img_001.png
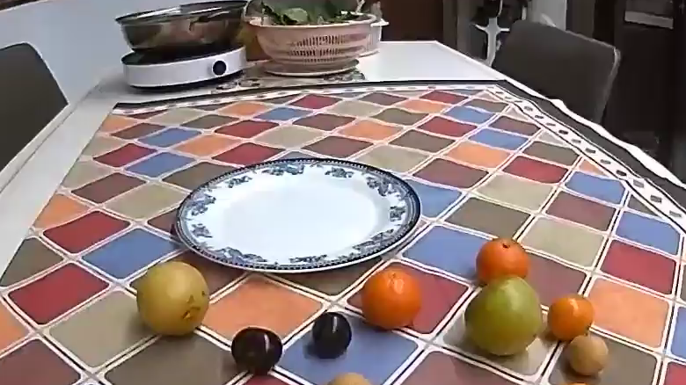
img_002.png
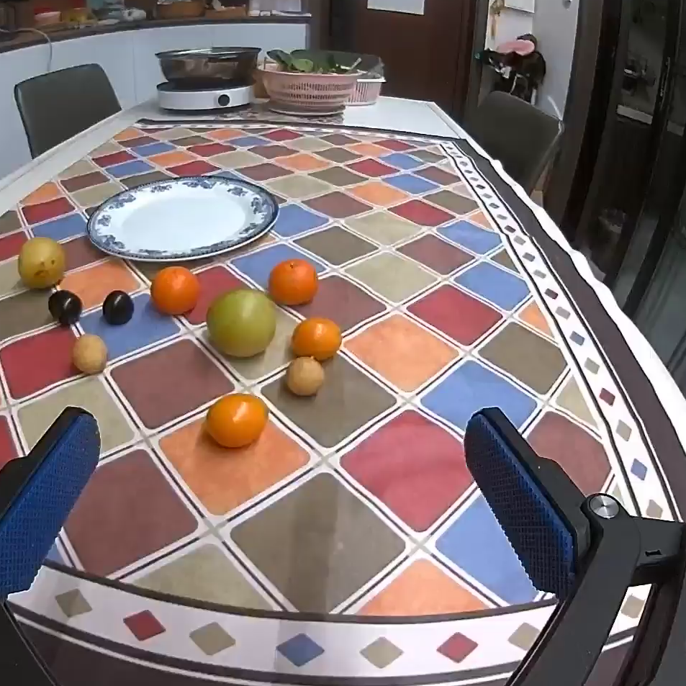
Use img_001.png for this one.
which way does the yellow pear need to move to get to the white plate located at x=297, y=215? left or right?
right
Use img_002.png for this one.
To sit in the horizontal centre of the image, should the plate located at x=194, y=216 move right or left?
right
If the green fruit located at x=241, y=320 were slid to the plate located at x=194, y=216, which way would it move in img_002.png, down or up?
up
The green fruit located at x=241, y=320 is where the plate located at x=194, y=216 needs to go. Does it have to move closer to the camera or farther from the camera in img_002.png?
closer
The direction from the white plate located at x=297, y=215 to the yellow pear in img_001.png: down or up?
down
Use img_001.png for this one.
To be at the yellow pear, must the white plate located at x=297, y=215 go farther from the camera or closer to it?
closer
